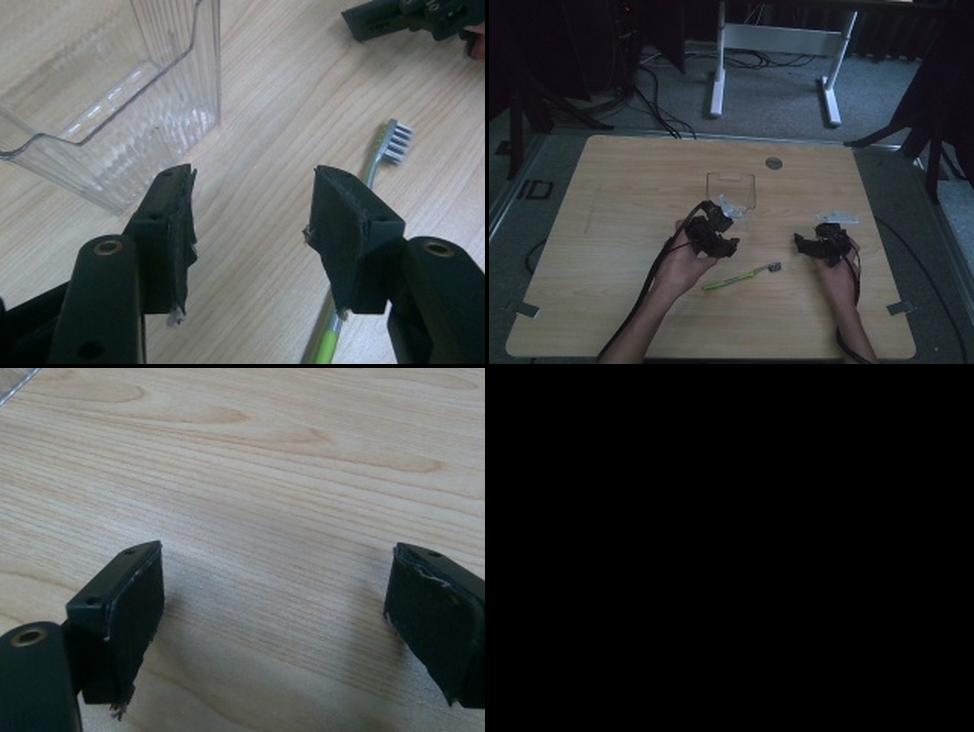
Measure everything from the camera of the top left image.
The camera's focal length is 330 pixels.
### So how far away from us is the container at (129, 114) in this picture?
It's about 0.139 m away.

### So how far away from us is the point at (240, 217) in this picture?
It's about 0.204 m away.

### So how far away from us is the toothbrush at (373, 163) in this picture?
It's about 0.208 m away.

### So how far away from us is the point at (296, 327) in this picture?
It's about 0.184 m away.

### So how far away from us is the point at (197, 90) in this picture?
It's about 0.172 m away.

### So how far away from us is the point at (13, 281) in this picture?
It's about 0.190 m away.

